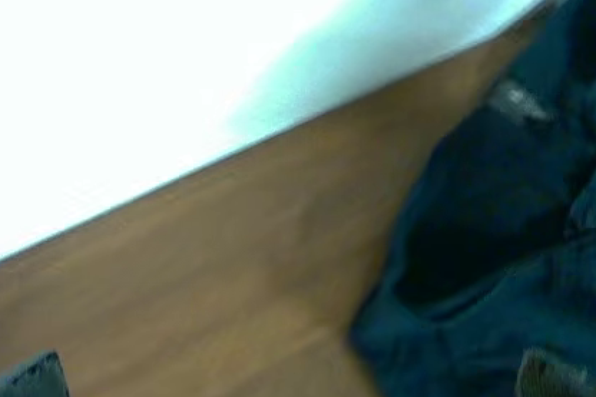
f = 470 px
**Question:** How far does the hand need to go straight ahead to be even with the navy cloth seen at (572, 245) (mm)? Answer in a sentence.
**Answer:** Along where the gripper points, the separation between its tips and the navy cloth seen at (572, 245) is 197 mm.

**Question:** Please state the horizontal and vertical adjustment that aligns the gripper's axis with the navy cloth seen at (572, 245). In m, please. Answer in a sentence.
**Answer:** Aligning the claw with the navy cloth seen at (572, 245) in the gripper frame takes 0.186 m to the right and 0.085 m down.

